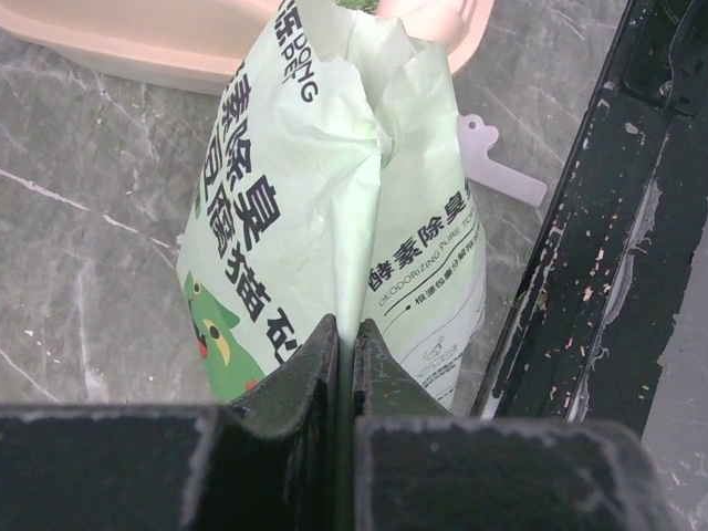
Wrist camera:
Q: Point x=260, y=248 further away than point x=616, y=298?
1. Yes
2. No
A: 2
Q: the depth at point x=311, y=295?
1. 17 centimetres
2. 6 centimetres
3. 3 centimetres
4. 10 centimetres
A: 1
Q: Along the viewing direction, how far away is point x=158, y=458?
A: 3 centimetres
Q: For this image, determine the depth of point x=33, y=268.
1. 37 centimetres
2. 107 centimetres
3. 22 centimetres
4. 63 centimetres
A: 1
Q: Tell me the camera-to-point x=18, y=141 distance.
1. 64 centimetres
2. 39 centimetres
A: 2
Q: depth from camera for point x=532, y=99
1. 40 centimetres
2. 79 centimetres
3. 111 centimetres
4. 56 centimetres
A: 1
